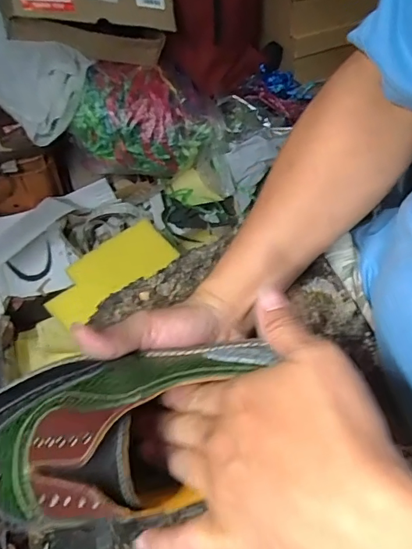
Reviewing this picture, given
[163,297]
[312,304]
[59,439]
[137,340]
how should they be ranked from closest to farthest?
1. [59,439]
2. [137,340]
3. [312,304]
4. [163,297]

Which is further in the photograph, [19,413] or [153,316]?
[153,316]

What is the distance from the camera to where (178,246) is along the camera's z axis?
88.7cm

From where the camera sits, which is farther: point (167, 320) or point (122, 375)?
point (167, 320)

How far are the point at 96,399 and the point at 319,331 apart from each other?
0.614ft

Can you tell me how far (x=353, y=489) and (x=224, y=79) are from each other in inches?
35.53

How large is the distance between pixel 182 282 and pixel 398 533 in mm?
305

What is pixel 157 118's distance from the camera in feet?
2.726

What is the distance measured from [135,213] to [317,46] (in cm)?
52.2

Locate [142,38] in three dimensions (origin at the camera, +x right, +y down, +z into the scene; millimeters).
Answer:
(-108, -416, 767)

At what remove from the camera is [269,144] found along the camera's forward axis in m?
0.913

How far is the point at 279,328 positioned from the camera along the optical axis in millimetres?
242

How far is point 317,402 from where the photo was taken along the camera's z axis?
19.4 cm

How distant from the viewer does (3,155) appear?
83.1 centimetres

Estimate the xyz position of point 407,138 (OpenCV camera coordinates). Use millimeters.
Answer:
(151, -102, 311)

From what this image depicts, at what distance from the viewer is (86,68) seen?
31.17 inches

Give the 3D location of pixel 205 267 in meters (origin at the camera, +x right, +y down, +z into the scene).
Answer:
(0.002, -0.008, 0.424)

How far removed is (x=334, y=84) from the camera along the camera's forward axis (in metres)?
0.310

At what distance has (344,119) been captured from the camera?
0.299 metres

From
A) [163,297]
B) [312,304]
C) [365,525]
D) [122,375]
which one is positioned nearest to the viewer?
[365,525]

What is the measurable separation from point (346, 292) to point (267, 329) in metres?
0.146

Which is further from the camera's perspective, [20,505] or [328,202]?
[328,202]

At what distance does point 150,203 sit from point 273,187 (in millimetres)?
599
